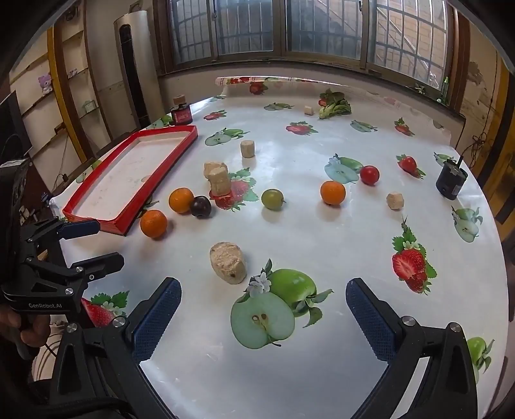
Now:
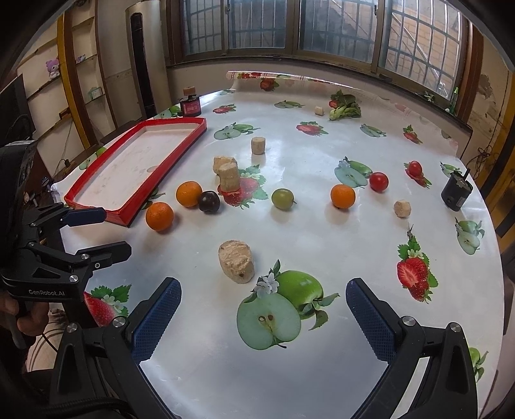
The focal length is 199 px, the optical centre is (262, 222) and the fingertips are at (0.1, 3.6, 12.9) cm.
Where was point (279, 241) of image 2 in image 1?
[270, 240]
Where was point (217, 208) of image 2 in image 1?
[209, 212]
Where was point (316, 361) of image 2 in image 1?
[312, 358]
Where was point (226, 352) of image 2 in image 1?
[221, 352]
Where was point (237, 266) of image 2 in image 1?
[227, 267]
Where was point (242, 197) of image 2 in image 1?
[233, 200]
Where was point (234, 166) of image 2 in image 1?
[224, 170]
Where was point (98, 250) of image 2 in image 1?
[91, 263]
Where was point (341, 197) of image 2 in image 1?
[331, 193]
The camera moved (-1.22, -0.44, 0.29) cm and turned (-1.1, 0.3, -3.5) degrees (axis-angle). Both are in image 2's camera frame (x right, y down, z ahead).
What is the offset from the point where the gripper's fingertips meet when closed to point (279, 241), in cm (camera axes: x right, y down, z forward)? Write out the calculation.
Same point in image 1: (270, 240)
Lens distortion: small
With the camera's turn undone = (270, 240) rotated by (1.1, -0.3, 3.5) degrees = (268, 237)
Shift in x = 268 - 279 = -11 px
Pixels from centre = 268 - 262 = 6 px
Depth = (focal length × move right - pixels from centre × move ahead) / shift = (199 × (-1.22) - 6 × 0.29) / (-11) = (-242.78 - 1.74) / (-11) = -244.52 / (-11) = 22.2 cm
Right of the camera = (x - centre x) × depth / focal length = (279 - 262) × 22.2 / 199 = 1.9 cm
Down from the camera = (y - centre y) × depth / focal length = (241 - 222) × 22.2 / 199 = 2.1 cm
Offset = (right, down, depth) - fingertips = (1.9, 2.1, 22.2) - (0.1, 3.6, 12.9) = (1.8, -1.5, 9.3) cm
Between the fingers? no
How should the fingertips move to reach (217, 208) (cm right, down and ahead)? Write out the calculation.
Same point in image 1: (209, 212)
Lens distortion: small
With the camera's turn undone = (209, 212) rotated by (1.1, -0.3, 3.5) degrees = (209, 205)
Shift in x = 209 - 217 = -8 px, too small to triangulate
Estimated depth ≈ 24.1 cm
Right of the camera ≈ -5.6 cm
Down from the camera ≈ -1.7 cm
Offset = (right, down, depth) - fingertips = (-5.6, -1.7, 24.1) - (0.1, 3.6, 12.9) = (-5.7, -5.3, 11.2) cm
Between the fingers? no
